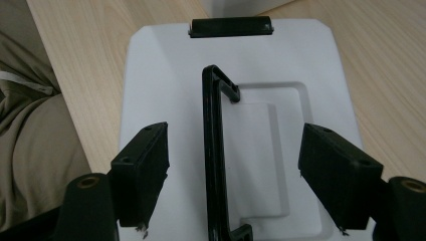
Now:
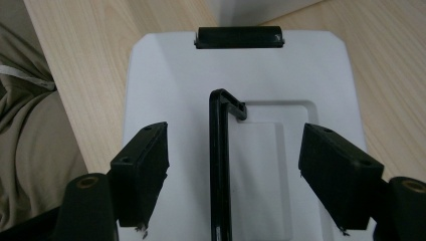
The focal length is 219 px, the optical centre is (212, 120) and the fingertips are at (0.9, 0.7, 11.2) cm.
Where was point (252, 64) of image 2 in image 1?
[244, 51]
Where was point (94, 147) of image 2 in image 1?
[96, 141]
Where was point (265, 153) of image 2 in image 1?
[260, 133]
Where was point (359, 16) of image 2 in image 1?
[344, 7]
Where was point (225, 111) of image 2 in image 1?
[217, 88]
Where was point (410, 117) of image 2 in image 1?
[399, 99]
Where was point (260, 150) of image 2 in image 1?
[255, 130]
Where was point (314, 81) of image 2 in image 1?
[304, 65]
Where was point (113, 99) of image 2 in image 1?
[111, 91]
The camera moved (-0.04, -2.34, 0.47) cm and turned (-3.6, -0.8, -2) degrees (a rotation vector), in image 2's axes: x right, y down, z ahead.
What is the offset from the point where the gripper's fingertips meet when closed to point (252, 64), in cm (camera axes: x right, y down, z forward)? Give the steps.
In image 1: (244, 51)
Lens distortion: small
Without the rotation = (244, 51) rotated by (3.6, 0.8, 2) degrees = (251, 37)
Parallax in y = 37 - 64 = -27 px
Pixels from centre = 37 - 120 = -83 px
Depth = (focal length × move down - pixels from centre × move ahead) / parallax = (219 × (-2.34) - (-83) × 0.47) / (-27) = (-512.46 - (-39.01)) / (-27) = -473.45 / (-27) = 17.5 cm
Right of the camera = (x - centre x) × depth / focal length = (252 - 212) × 17.5 / 219 = 3.2 cm
Down from the camera = (y - centre y) × depth / focal length = (64 - 120) × 17.5 / 219 = -4.5 cm
Offset = (right, down, depth) - fingertips = (3.2, -4.5, 17.5) - (0.9, 0.7, 11.2) = (2.3, -5.2, 6.3) cm
Would the fingertips close on that exact spot? no
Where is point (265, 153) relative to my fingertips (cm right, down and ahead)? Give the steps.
In image 1: (260, 133)
Lens distortion: small
Without the rotation = (260, 133) rotated by (3.6, 0.8, 2) degrees = (263, 121)
Parallax in y = 121 - 153 = -32 px
Pixels from centre = 121 - 120 = 1 px
Depth = (focal length × move down - pixels from centre × move ahead) / parallax = (219 × (-2.34) - 1 × 0.47) / (-32) = (-512.46 - 0.47) / (-32) = -512.93 / (-32) = 16.0 cm
Right of the camera = (x - centre x) × depth / focal length = (265 - 212) × 16.0 / 219 = 3.9 cm
Down from the camera = (y - centre y) × depth / focal length = (153 - 120) × 16.0 / 219 = 2.4 cm
Offset = (right, down, depth) - fingertips = (3.9, 2.4, 16.0) - (0.9, 0.7, 11.2) = (3.0, 1.7, 4.8) cm
Would the fingertips close on that exact spot? no
